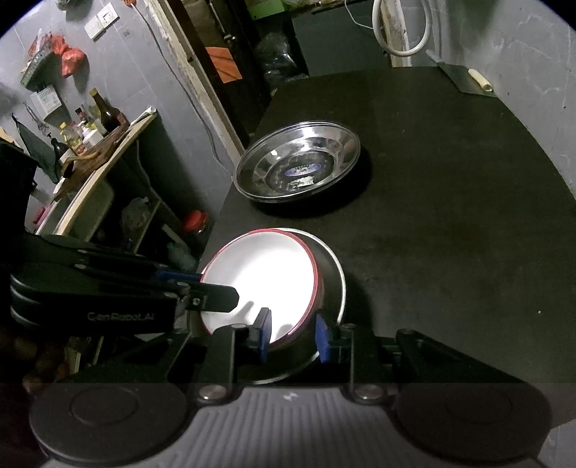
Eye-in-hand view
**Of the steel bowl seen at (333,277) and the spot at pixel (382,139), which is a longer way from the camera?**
the spot at pixel (382,139)

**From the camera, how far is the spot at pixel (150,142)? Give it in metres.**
1.056 m

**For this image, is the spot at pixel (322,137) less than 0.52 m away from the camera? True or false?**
true

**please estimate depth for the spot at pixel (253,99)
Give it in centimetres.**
162.2 cm

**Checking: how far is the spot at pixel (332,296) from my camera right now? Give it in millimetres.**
164 mm

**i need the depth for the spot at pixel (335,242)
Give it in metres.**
0.270 m

